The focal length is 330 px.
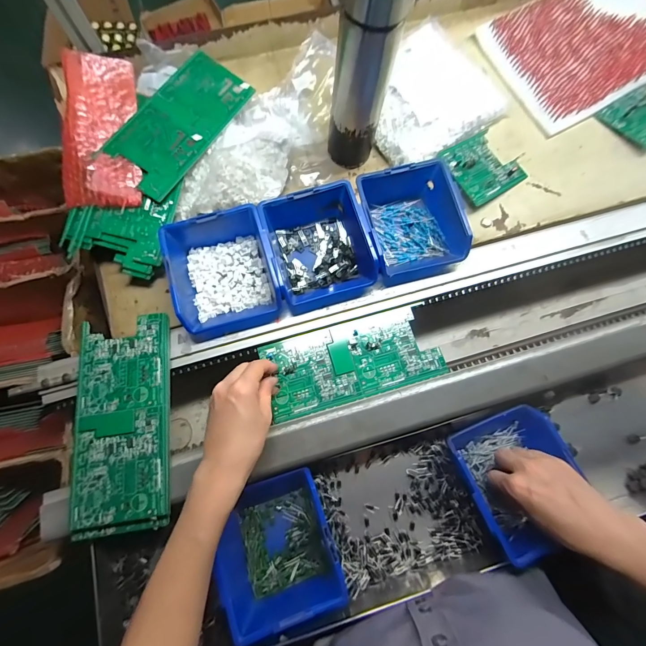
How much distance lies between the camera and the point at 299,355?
0.42m

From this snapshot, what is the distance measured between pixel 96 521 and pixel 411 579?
0.35m

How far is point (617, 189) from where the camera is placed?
1.692 ft

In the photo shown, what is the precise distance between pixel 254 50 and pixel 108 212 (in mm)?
337

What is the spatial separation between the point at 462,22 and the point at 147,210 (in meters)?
0.59

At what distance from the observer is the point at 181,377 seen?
1.640ft

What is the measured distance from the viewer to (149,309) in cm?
43.9

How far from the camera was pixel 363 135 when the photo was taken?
1.395ft

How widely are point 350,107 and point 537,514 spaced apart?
0.48 metres

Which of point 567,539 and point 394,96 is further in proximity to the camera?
point 394,96

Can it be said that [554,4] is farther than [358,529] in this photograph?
Yes

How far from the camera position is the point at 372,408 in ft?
1.28

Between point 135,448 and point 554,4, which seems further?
point 554,4

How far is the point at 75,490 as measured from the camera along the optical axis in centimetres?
34.6

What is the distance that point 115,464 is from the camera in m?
0.36

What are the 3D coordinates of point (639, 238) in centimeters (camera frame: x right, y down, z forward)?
(45.7, -12.2, 48.4)

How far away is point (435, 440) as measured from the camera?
434 mm

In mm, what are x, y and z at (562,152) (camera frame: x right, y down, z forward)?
(366, -262, 513)

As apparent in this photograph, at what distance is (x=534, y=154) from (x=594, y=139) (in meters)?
0.11

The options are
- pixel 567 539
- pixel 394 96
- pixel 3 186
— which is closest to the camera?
pixel 567 539

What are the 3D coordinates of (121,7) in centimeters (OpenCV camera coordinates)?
(-72.2, -112.7, 119.8)

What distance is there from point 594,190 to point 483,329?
0.26 m

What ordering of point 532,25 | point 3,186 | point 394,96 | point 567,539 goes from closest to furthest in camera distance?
point 567,539, point 394,96, point 532,25, point 3,186
